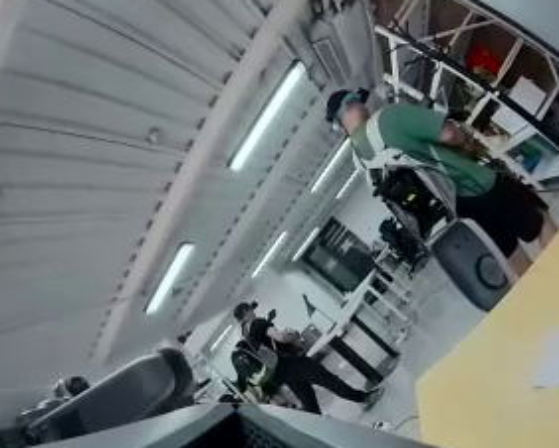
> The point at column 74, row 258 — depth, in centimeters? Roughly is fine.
Close to 239 cm.
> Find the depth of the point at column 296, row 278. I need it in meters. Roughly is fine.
Around 5.02 m.
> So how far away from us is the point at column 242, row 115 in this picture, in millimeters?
The depth is 3184 mm.
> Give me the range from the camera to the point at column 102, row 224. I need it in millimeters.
2464 mm.
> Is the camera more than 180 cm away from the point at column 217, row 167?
Yes.
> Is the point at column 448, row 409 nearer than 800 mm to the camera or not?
Yes.
